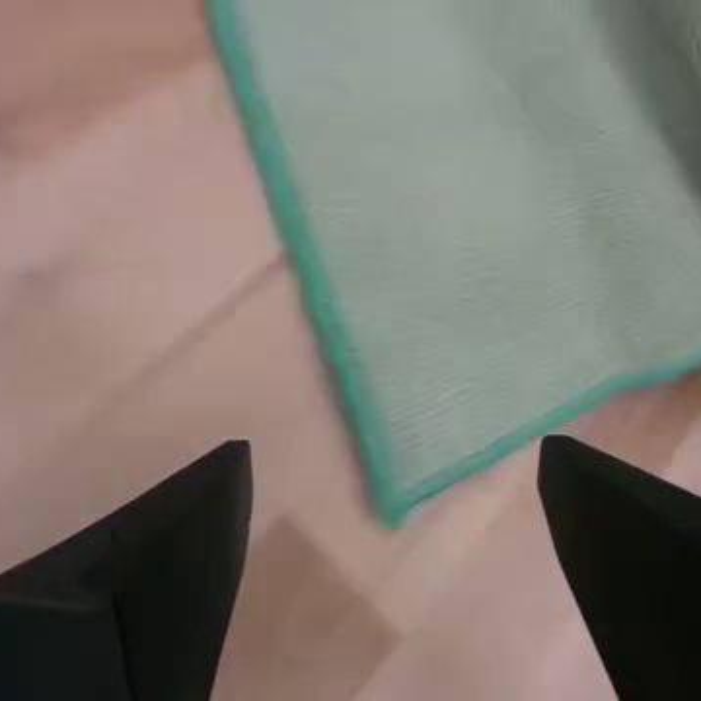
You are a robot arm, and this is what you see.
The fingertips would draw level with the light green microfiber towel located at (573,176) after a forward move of 100 millimeters.
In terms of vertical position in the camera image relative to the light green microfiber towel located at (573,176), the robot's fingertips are further down.
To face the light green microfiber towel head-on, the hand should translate 61 millimeters to the right and 42 millimeters up.
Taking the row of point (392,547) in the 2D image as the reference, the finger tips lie above it.
